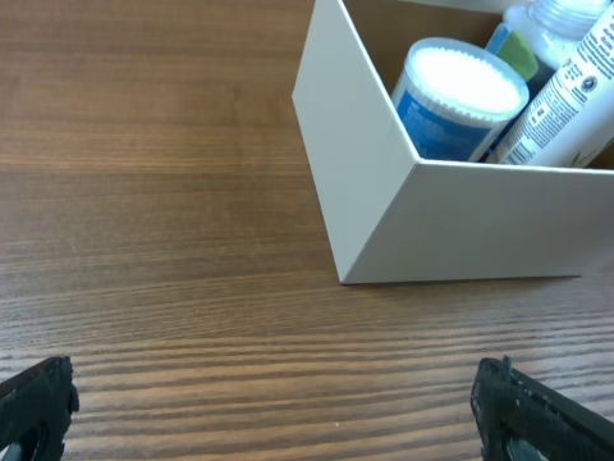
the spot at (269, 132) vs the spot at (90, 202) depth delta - 76 millimetres.
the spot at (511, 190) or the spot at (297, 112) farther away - The spot at (297, 112).
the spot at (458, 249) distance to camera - 236 millimetres.
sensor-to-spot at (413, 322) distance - 248 millimetres.
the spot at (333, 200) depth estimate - 262 millimetres.
